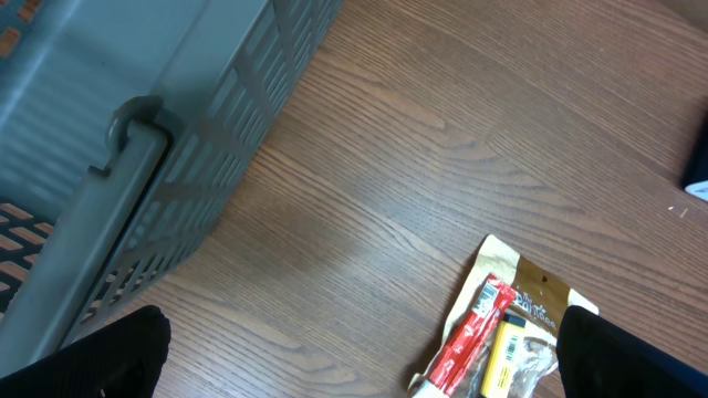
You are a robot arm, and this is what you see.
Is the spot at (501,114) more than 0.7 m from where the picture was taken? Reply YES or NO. NO
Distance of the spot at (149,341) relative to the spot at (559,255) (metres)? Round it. 0.42 m
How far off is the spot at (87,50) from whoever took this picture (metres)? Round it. 0.37 m
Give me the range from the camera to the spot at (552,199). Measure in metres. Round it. 0.40 m
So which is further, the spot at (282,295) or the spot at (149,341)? the spot at (282,295)
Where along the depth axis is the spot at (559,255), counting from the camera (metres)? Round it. 0.40 m
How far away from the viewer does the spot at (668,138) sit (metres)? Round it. 0.42 m
